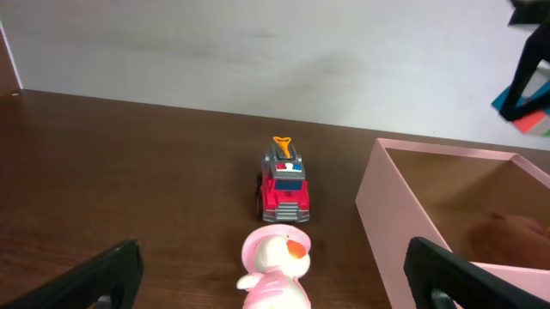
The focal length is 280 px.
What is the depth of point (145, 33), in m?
0.552
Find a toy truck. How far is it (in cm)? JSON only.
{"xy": [281, 183], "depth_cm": 31.3}
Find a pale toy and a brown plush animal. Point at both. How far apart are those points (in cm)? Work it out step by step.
Pale toy: at (278, 244), depth ≈ 25.2 cm
Brown plush animal: at (507, 240), depth ≈ 33.3 cm
Difference in the image plane ≈ 27.9 cm
Depth difference = 33.3 − 25.2 = 8.1 cm
Total distance = √(difference in the image plane² + depth difference²) = √(27.9² + 8.1²) = 29.1 cm
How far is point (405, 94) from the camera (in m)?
0.595
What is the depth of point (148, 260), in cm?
28.0
